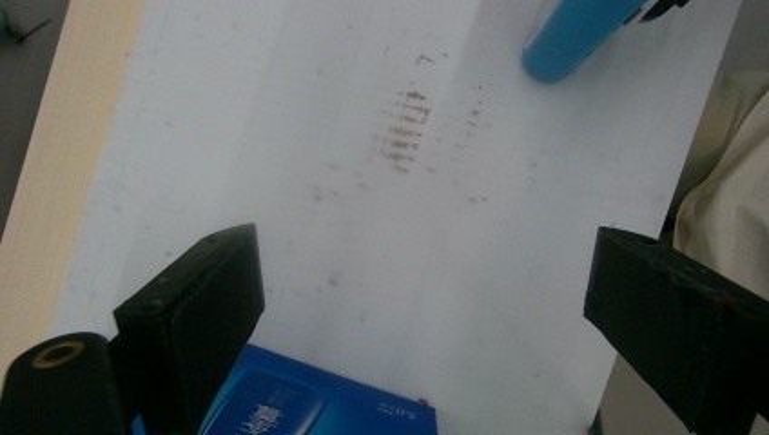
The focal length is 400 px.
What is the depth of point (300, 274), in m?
0.359
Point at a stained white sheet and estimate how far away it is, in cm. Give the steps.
Position in the image: (381, 198)
Edge pixels: (118, 99), (656, 234)
Size in pixels = sqrt((656 - 118)**2 + (234 - 99)**2) = 555 px
Physical size ~ 50.8 cm
Distance = focal length * physical size / size in pixels = 400 * 50.8 / 555 = 36.6 cm
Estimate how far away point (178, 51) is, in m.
0.361
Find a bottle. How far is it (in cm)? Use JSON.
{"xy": [572, 35], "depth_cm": 27.2}
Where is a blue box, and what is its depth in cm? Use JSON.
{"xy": [316, 408], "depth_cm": 29.5}
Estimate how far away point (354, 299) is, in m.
0.357
